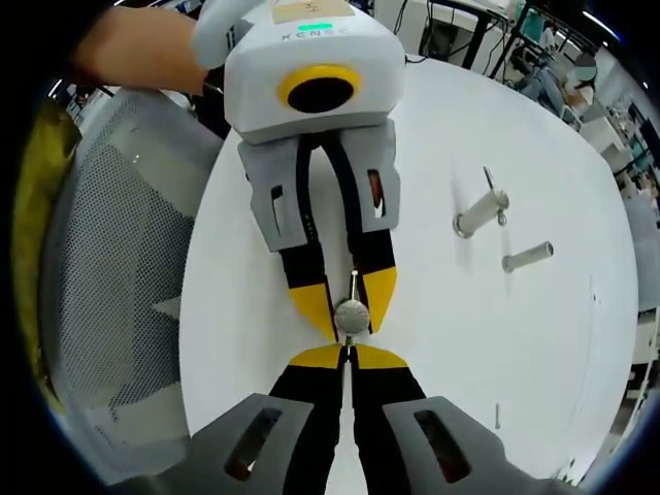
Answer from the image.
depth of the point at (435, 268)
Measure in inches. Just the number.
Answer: 7.2
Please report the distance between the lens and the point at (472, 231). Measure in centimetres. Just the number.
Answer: 17.8
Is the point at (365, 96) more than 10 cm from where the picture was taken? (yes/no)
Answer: No
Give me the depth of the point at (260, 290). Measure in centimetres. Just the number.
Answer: 17.7
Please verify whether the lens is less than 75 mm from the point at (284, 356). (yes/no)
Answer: No
